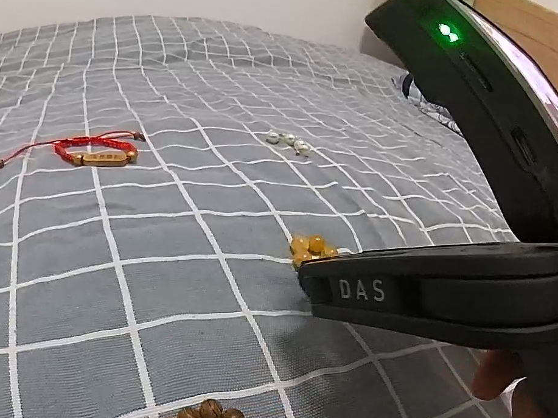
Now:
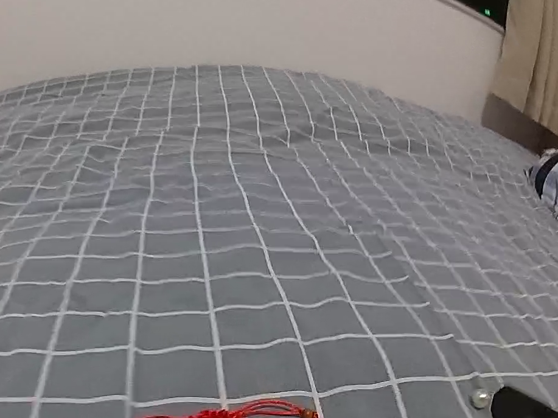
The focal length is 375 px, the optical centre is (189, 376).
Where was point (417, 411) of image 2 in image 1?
[220, 139]
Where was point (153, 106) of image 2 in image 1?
[56, 49]
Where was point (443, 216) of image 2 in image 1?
[286, 93]
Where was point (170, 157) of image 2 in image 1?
[67, 76]
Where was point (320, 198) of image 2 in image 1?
[179, 85]
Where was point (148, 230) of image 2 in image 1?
[49, 106]
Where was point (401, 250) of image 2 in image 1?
[236, 102]
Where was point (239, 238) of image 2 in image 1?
[111, 100]
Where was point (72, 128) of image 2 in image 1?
out of view
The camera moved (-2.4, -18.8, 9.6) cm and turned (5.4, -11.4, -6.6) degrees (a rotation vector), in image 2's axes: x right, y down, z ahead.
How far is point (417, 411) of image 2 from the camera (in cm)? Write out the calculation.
Same point in image 1: (220, 139)
Lens distortion: too large to triangulate
Depth by eye ≈ 18.0 cm
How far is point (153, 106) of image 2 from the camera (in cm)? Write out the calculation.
Same point in image 1: (56, 49)
Lens distortion: too large to triangulate
Depth by eye ≈ 55.0 cm
